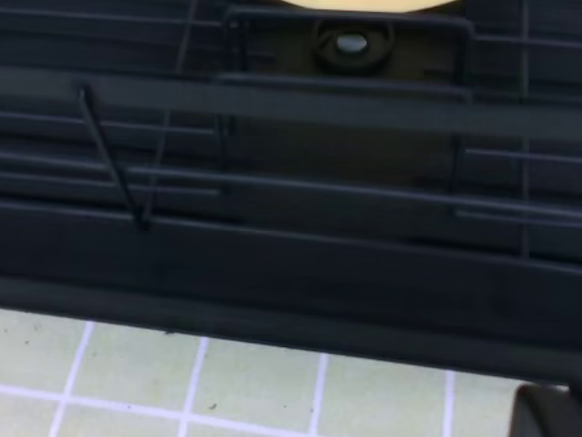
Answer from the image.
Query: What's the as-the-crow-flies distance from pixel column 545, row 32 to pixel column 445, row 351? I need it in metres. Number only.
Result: 0.176
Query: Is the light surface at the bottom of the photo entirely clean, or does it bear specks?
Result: The surface bears a few small dark specks.
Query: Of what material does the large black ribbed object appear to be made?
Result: Black plastic
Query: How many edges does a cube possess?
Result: Twelve edges
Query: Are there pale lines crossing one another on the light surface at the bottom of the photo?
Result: Yes, there are.
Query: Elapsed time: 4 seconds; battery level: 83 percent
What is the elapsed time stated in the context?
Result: 4 seconds
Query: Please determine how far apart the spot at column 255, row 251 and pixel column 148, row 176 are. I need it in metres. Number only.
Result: 0.063
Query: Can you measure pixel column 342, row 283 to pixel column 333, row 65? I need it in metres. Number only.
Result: 0.117
